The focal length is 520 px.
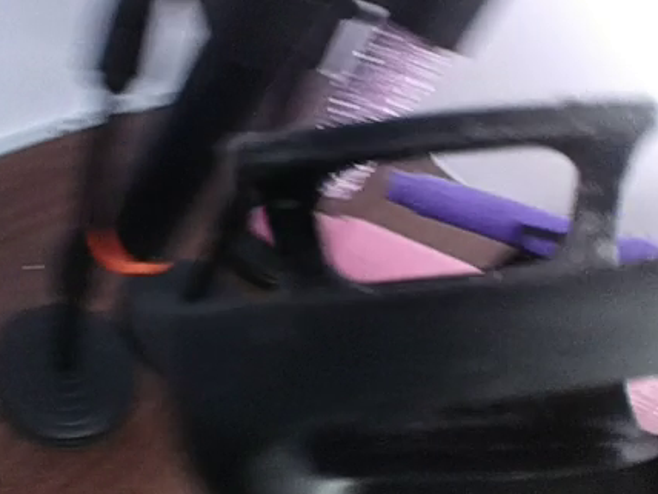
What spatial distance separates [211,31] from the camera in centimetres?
13.4

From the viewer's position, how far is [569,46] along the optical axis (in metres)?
0.692

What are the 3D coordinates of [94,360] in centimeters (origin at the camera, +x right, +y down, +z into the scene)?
(-16.1, 7.9, 32.6)

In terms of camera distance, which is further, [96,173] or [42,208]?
[42,208]

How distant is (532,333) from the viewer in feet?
0.153

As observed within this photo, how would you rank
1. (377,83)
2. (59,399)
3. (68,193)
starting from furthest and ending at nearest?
(68,193)
(59,399)
(377,83)

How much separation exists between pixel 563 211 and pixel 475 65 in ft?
0.896

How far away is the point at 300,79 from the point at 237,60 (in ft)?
0.067

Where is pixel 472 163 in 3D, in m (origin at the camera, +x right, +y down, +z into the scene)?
(0.244, -0.140, 0.850)

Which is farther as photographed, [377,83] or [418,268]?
[377,83]

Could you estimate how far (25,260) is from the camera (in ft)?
1.205

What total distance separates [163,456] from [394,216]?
1.355 ft

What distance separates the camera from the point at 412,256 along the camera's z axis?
222 millimetres

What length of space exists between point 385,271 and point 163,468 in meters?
0.218

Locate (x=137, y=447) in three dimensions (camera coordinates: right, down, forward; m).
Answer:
(-0.129, 0.137, 0.319)

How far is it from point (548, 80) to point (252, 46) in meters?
0.730

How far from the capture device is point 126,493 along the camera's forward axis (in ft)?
0.965

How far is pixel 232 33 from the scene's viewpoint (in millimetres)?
130

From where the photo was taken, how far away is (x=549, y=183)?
0.788 metres

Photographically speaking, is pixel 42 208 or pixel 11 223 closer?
pixel 11 223

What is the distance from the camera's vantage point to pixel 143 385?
34.8 centimetres

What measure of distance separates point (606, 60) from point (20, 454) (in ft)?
2.746

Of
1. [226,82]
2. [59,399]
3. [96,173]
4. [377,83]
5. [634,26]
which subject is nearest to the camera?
[226,82]
